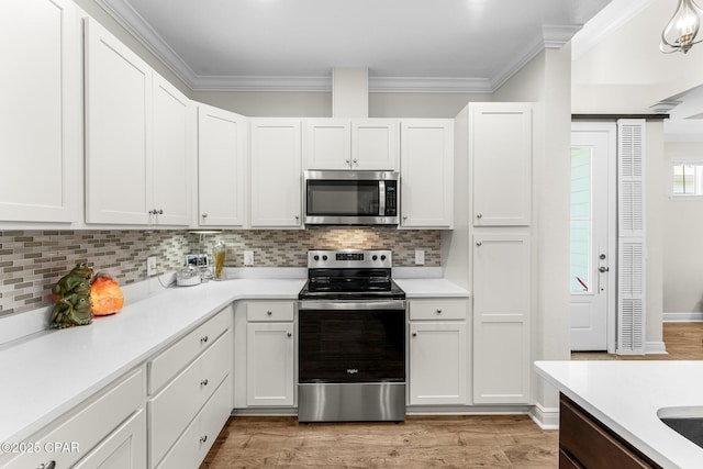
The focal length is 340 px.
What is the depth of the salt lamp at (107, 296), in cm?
174.8
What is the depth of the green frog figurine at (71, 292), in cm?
154.9
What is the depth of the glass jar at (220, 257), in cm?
292.3
